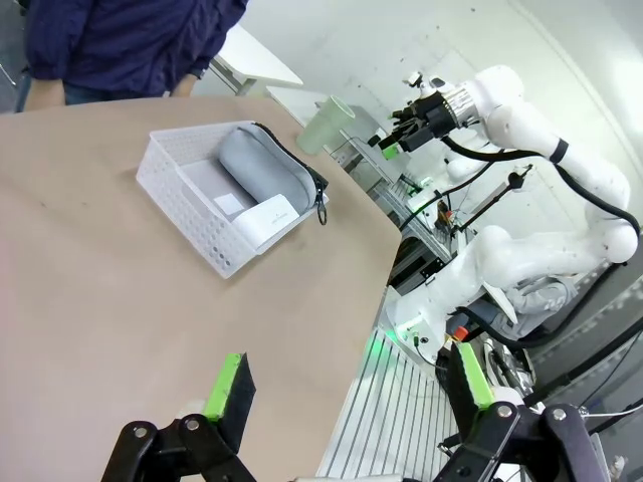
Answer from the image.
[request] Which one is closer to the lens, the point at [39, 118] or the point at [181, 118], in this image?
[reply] The point at [39, 118]
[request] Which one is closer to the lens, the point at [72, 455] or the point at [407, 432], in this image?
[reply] The point at [72, 455]
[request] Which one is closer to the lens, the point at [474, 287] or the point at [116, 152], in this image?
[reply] The point at [116, 152]
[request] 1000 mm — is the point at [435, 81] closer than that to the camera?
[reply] Yep
